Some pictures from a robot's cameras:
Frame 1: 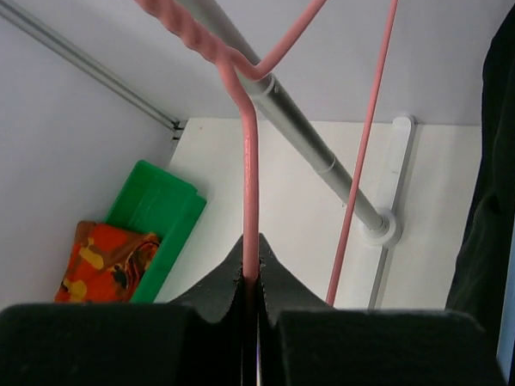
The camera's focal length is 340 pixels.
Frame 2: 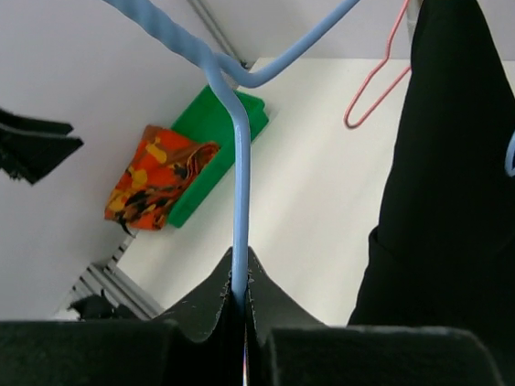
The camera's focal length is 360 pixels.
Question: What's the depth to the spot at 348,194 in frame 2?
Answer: 66.2 cm.

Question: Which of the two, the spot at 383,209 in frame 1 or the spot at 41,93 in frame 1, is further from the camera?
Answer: The spot at 41,93 in frame 1.

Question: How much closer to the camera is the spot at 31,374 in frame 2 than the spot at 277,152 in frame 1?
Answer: 64.6 cm.

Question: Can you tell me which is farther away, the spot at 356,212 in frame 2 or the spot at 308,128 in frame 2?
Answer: The spot at 308,128 in frame 2.

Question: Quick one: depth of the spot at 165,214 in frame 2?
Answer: 77.6 cm.

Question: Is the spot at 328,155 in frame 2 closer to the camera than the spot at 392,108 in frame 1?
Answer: No.

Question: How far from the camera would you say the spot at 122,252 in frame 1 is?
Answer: 75.4 cm.

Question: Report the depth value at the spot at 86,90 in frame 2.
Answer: 82.7 cm.

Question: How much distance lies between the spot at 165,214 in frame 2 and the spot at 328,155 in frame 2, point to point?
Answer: 36.7 cm.

